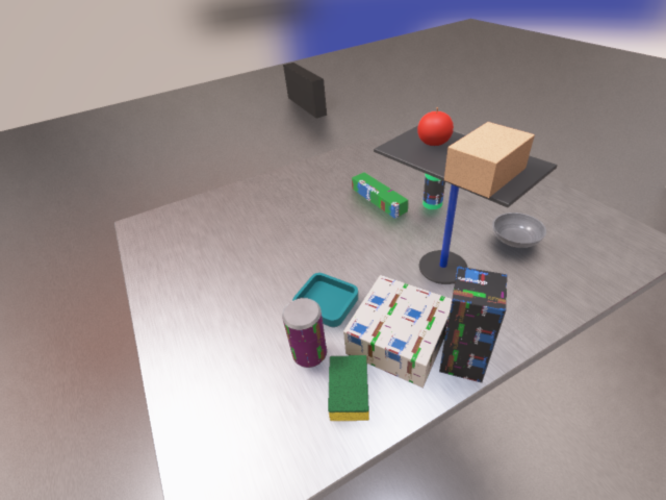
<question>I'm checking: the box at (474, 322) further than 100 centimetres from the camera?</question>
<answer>No</answer>
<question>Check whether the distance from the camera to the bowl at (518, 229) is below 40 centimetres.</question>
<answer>No</answer>
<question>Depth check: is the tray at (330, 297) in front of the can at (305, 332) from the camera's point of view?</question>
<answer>No</answer>
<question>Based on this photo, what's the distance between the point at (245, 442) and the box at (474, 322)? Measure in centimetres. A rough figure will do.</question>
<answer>~40 centimetres</answer>
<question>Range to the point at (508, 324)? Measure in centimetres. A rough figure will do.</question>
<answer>~74 centimetres</answer>
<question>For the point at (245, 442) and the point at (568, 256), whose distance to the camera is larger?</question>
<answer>The point at (568, 256)</answer>
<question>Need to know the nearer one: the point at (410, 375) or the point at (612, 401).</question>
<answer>The point at (410, 375)</answer>
